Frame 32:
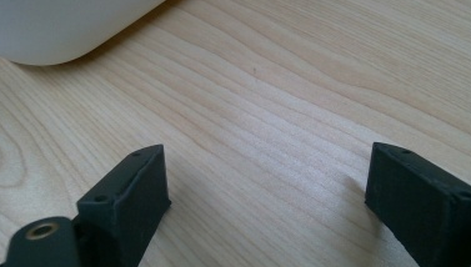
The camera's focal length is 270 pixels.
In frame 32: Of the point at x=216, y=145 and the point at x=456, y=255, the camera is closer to the point at x=456, y=255.
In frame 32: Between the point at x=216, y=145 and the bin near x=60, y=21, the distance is 8.4 centimeters.
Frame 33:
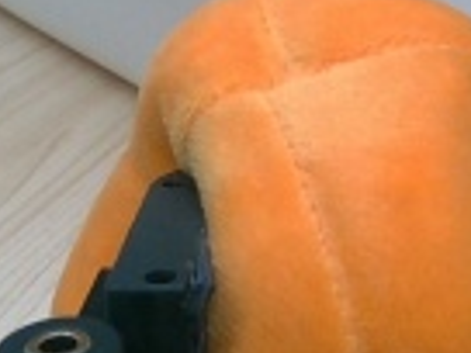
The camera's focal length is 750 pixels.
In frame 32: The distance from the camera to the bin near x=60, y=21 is 11.8 centimeters.
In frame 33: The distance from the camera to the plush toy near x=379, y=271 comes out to 8.6 centimeters.
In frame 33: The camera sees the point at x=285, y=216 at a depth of 9.0 centimeters.
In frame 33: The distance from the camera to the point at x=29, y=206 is 27.5 centimeters.
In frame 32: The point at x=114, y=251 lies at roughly 6.1 centimeters from the camera.
